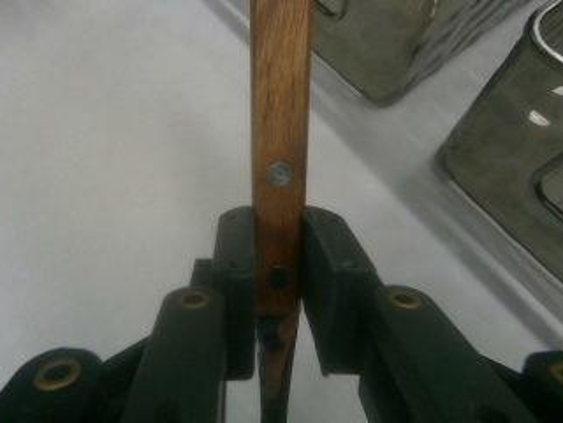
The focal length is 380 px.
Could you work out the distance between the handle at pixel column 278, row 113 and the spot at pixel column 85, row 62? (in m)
0.178 meters

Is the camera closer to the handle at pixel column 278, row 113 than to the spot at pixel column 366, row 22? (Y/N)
Y

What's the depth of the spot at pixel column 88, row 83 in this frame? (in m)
0.201 meters

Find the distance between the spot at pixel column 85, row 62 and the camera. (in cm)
20.6 centimeters

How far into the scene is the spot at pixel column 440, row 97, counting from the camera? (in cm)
19.6 centimeters

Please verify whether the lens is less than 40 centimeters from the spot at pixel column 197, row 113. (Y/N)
Y

